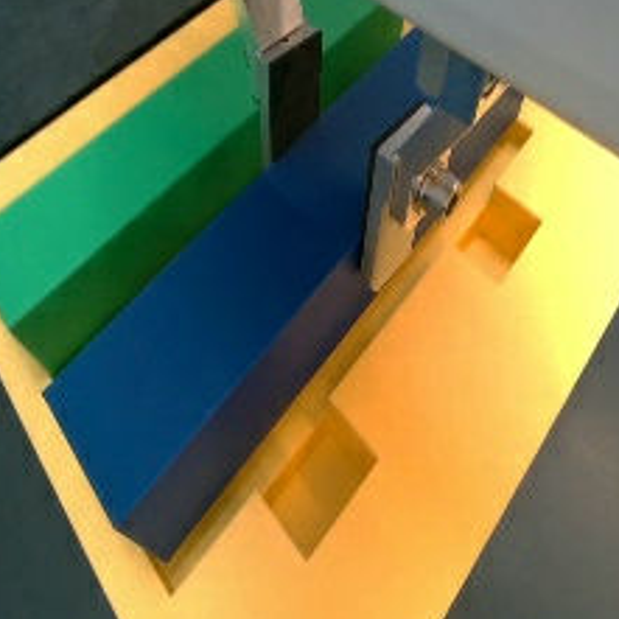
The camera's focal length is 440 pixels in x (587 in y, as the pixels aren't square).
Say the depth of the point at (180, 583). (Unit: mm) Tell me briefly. Estimated at 140 mm.
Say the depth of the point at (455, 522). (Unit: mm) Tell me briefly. Estimated at 133 mm.
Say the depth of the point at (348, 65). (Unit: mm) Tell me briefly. Estimated at 200 mm.
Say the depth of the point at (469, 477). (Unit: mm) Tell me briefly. Estimated at 138 mm.
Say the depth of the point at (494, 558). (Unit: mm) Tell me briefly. Estimated at 177 mm.
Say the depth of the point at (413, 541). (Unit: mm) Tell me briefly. Estimated at 131 mm.
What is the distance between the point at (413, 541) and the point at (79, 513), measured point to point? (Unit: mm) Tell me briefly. Around 104 mm, point to point.
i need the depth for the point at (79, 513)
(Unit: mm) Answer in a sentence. The point at (79, 513) sits about 138 mm away.
